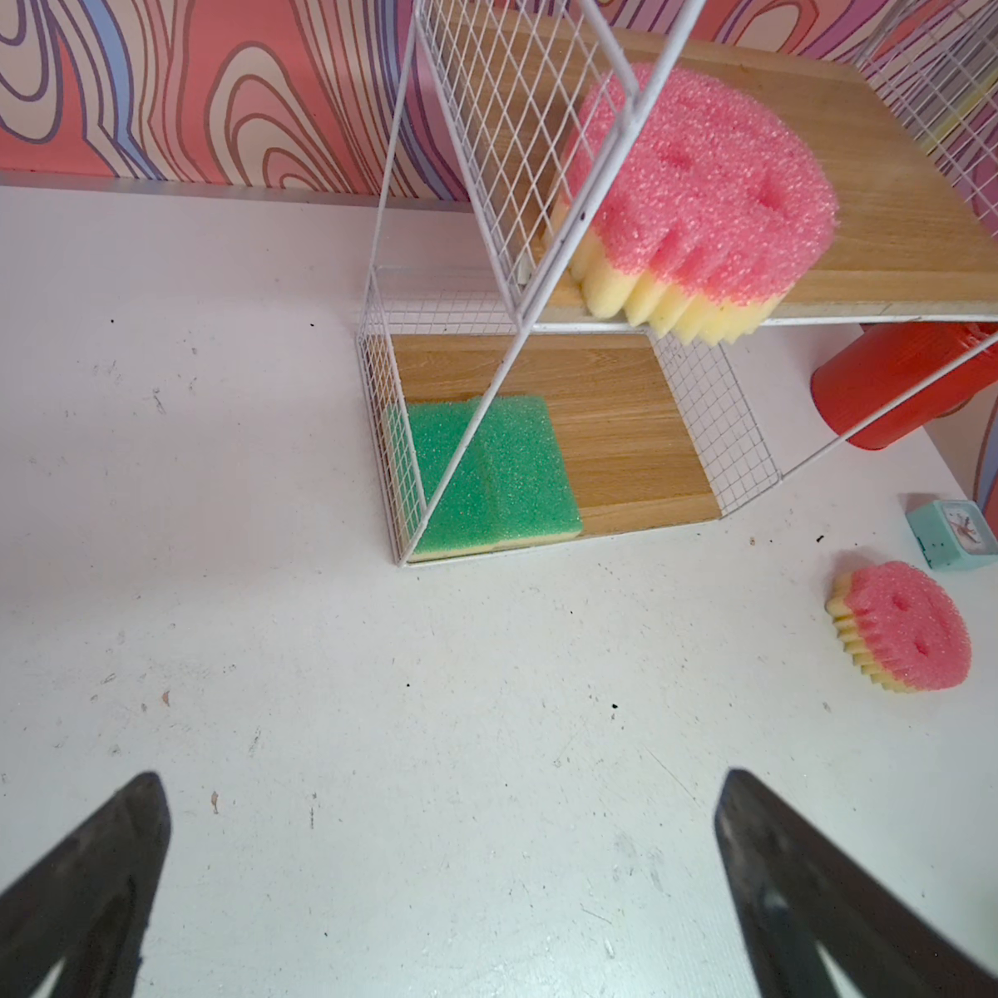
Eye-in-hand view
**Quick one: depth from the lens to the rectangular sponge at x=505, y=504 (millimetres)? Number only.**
415

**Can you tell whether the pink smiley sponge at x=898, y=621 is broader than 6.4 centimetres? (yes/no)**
Yes

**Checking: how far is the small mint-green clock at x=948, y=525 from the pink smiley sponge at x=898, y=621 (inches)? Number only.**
6.0

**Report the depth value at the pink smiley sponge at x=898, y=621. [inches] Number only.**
17.9

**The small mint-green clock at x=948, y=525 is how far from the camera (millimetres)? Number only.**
532

